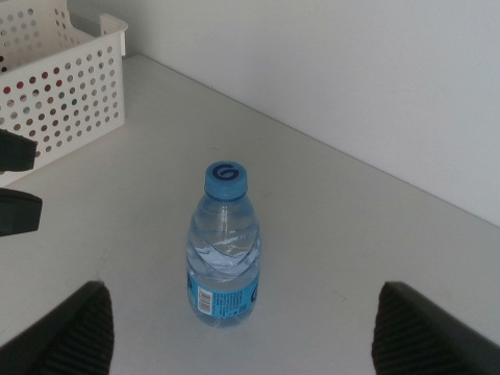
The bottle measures 61 millimetres across.
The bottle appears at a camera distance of 369 millimetres.
